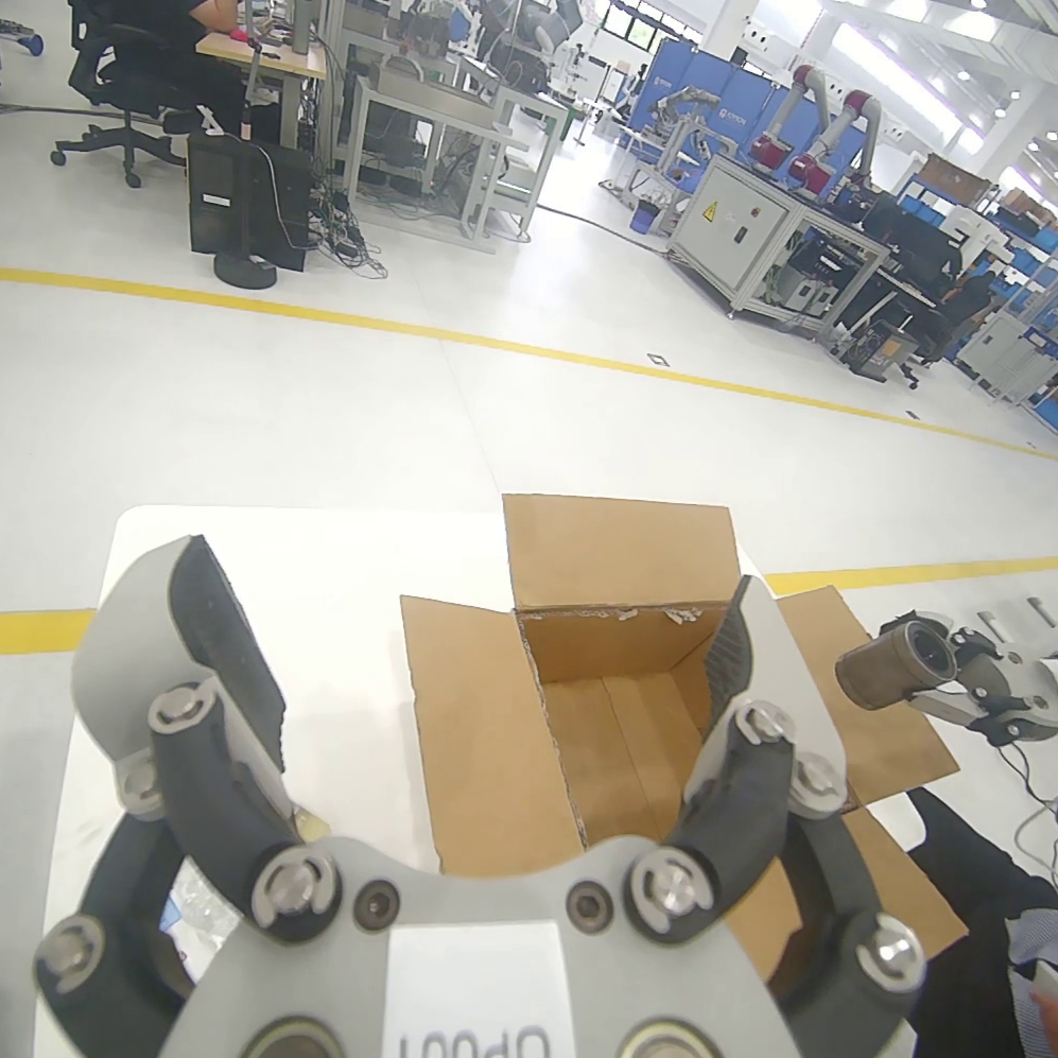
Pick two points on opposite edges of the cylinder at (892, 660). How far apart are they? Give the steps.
True span ~ 5.0 cm
Edge pixels: (882, 634), (908, 697)
Span in pixels = sqrt((908 - 882)**2 + (697 - 634)**2) = 68 px
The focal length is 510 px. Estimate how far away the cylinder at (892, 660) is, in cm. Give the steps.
Depth = focal length * true span / span in pixels = 510 * 5.0 / 68 = 37.5 cm
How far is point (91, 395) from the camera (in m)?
1.46
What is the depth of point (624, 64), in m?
5.79
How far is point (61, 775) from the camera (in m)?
0.88
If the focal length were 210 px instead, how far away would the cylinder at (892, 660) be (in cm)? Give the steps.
Depth = focal length * true span / span in pixels = 210 * 5.0 / 68 = 15.4 cm
